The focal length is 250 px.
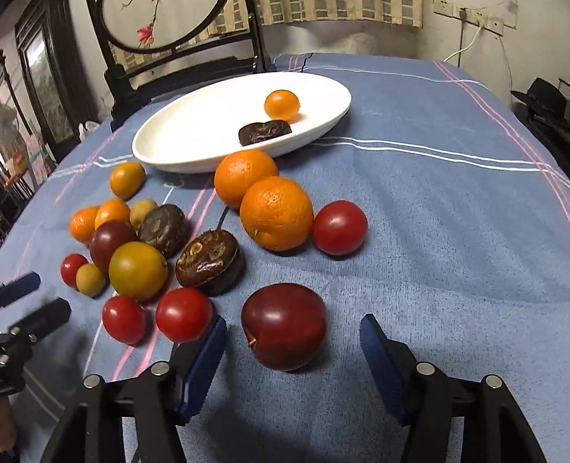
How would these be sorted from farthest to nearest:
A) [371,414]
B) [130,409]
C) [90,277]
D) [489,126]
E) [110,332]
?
[489,126] > [90,277] > [110,332] > [371,414] > [130,409]

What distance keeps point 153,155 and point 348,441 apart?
0.974 feet

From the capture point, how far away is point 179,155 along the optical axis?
0.826 ft

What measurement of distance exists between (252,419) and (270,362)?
34 millimetres

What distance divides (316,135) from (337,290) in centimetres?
13.6

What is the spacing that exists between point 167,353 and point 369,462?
120 mm

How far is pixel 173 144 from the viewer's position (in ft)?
0.89

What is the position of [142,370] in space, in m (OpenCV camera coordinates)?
(-0.084, 0.078, 0.113)

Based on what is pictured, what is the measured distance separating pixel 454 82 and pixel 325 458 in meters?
0.57

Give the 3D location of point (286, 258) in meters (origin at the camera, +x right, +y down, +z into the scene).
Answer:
(0.001, 0.016, 0.150)

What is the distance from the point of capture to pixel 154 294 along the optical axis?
14.1 centimetres

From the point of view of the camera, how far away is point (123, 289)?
0.13 metres

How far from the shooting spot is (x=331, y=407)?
9.2cm

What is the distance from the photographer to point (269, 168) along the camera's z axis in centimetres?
16.1

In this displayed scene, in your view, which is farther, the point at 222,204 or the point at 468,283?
the point at 222,204

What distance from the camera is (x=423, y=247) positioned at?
0.458ft

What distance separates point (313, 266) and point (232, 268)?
1.82 inches

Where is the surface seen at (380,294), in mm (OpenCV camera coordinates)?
(51, 33, 125)

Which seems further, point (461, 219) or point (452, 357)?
point (461, 219)

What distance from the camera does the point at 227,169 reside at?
0.524 ft

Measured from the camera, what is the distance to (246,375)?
107 mm

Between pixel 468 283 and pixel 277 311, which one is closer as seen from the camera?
pixel 277 311

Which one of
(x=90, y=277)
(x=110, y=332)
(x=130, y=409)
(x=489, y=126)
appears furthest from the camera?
(x=489, y=126)
